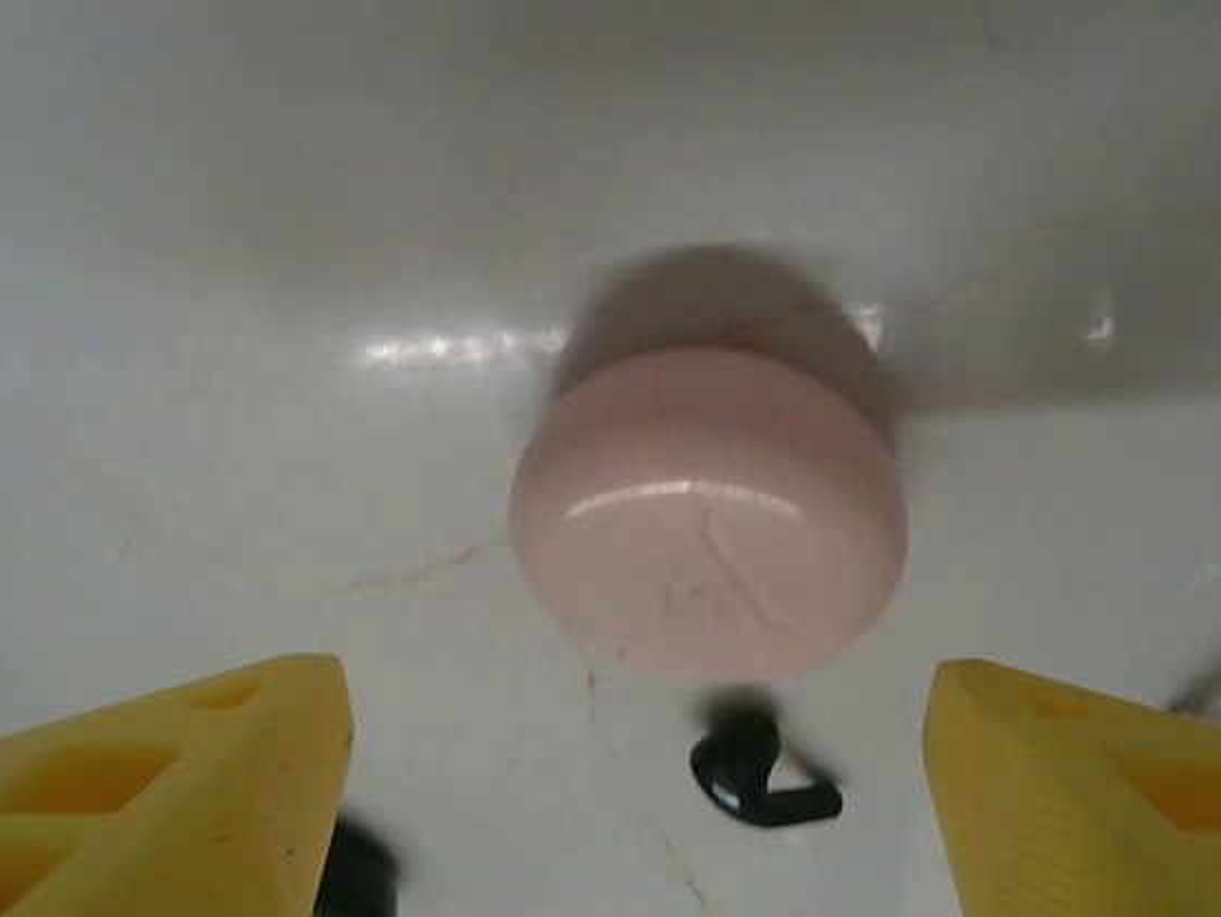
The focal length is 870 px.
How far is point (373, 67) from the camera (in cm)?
9.5
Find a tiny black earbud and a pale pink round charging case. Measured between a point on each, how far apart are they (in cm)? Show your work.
Tiny black earbud: pixel (730, 763), depth ≈ 14.7 cm
Pale pink round charging case: pixel (710, 503), depth ≈ 9.8 cm
Gap across the image ≈ 5.2 cm
Depth gap = 14.7 - 9.8 = 4.9 cm
Distance = √(gap across the image² + depth gap²) = √(5.2² + 4.9²) = 7.1 cm
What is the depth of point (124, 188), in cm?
10.8
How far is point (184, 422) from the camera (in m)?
0.131
